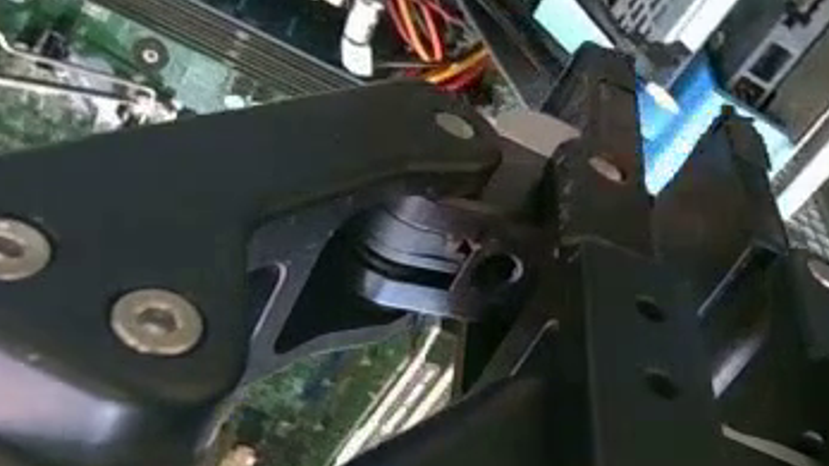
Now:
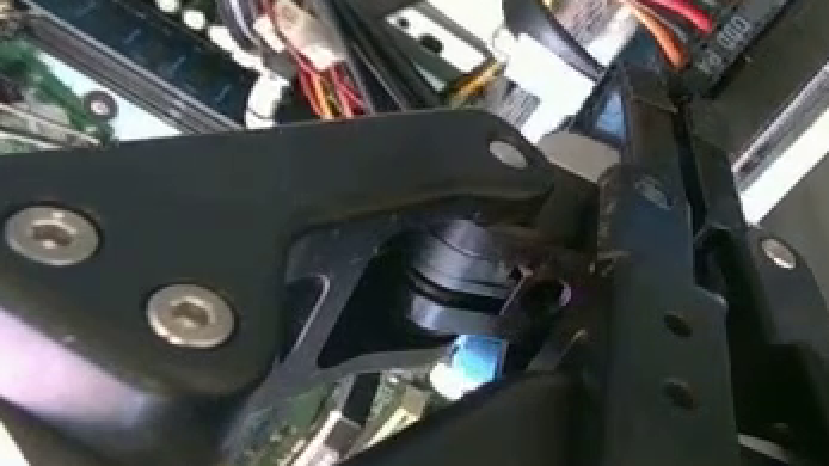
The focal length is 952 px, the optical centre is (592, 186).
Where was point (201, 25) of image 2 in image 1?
out of view
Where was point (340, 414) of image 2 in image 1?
[439, 330]
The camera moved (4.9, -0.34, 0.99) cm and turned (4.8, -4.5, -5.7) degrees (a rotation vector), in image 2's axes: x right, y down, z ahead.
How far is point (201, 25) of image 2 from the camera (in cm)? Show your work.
Match in image 1: out of view, so can't triangulate
Depth by eye ≈ 29.5 cm
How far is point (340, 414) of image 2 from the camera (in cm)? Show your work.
Match in image 1: (439, 330)
Lens distortion: small
With the camera's turn undone = (439, 330) rotated by (-4.8, 4.5, 5.7) degrees = (495, 398)
Disparity in x = 495 − 340 = 155 px
Pixels from centre = 495 − 592 = -97 px
Depth = (focal length × move right − pixels from centre × move ahead) / disparity = (952 × 4.9 − (-97) × 0.99) / 155 = (4664.8 − (-96.03)) / 155 = 4760.83 / 155 = 30.7 cm
